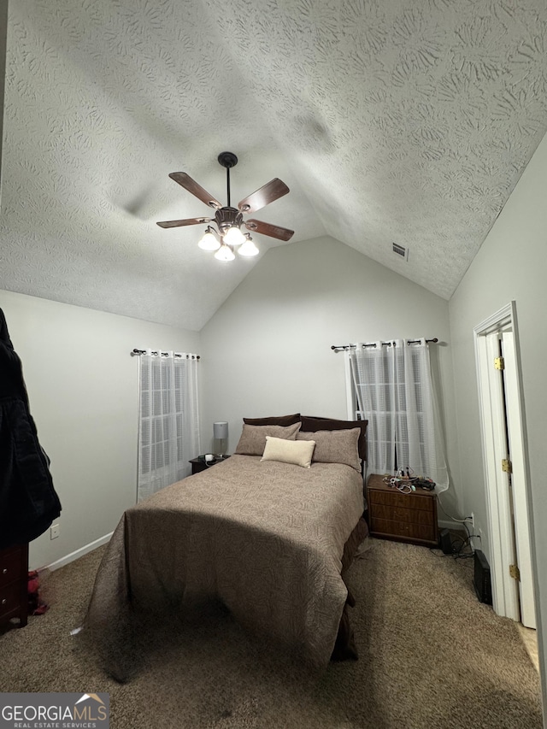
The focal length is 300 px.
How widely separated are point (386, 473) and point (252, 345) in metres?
2.30

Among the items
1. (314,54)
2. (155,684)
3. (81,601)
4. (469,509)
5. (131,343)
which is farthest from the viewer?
(131,343)

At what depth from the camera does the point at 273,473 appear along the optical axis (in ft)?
9.19

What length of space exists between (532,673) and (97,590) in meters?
2.47

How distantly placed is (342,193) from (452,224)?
2.64 feet

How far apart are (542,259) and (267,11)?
141 cm

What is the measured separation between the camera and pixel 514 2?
2.65ft

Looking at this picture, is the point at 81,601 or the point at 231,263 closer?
the point at 81,601

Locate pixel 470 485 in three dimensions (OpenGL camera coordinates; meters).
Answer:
(1.73, -1.07, -2.65)

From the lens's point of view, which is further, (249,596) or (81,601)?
(81,601)

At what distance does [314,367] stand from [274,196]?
88.6 inches

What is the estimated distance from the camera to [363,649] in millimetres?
1720

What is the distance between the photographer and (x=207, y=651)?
1716mm

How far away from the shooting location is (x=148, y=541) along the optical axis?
6.66 ft

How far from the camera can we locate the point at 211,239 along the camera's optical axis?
2.10 metres

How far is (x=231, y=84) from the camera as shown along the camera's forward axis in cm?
175

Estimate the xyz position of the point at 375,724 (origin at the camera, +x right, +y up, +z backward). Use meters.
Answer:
(0.46, -1.62, -1.35)

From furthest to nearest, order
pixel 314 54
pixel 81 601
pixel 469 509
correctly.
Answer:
1. pixel 469 509
2. pixel 81 601
3. pixel 314 54

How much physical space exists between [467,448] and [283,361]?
2224 millimetres

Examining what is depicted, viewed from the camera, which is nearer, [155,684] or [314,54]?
[314,54]

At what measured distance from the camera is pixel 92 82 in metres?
1.57

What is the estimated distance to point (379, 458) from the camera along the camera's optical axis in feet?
10.9

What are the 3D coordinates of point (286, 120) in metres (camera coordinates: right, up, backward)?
(0.08, 1.43, -1.76)
